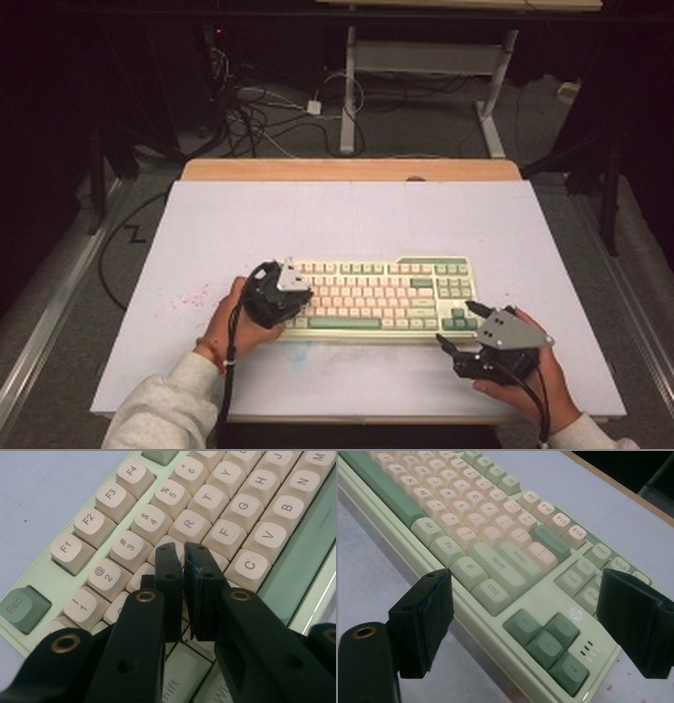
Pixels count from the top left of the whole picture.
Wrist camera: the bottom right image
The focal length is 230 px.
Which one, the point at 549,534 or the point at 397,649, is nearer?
the point at 397,649

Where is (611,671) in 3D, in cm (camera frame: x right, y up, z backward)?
(7.9, -7.2, -17.0)

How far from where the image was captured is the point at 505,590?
15.7 centimetres

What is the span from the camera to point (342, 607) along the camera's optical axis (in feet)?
0.472

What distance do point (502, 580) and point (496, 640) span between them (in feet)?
0.135

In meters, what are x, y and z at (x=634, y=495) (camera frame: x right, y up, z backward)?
(0.252, 0.159, -0.442)

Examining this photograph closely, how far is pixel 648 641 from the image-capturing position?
72 millimetres

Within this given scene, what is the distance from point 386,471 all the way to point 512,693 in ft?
0.677

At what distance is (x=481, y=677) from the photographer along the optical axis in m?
0.141

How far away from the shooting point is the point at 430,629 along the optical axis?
0.075m

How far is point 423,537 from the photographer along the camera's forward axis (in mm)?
166

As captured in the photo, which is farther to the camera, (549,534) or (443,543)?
(549,534)

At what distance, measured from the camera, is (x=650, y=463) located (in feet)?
4.465

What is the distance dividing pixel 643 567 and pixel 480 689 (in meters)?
0.238

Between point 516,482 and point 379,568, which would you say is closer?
point 379,568

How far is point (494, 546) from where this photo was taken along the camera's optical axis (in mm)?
179

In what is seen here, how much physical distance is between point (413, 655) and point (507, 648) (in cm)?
7.5
